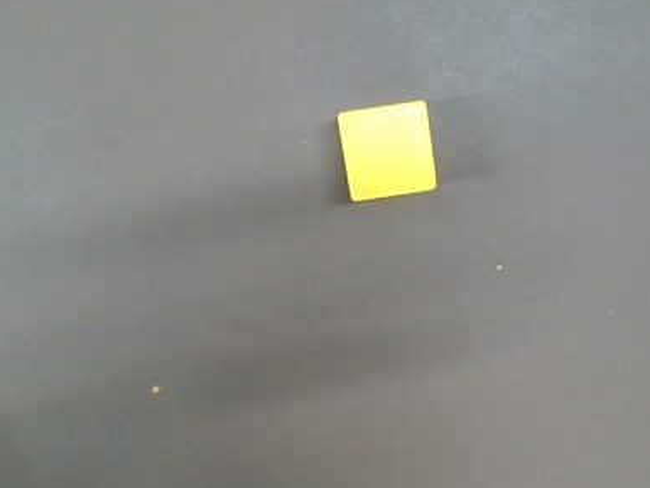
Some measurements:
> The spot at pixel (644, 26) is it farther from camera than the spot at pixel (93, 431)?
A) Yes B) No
B
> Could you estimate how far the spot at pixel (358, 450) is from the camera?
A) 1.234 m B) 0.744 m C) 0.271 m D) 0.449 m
D
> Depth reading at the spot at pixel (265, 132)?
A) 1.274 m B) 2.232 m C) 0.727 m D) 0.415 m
D
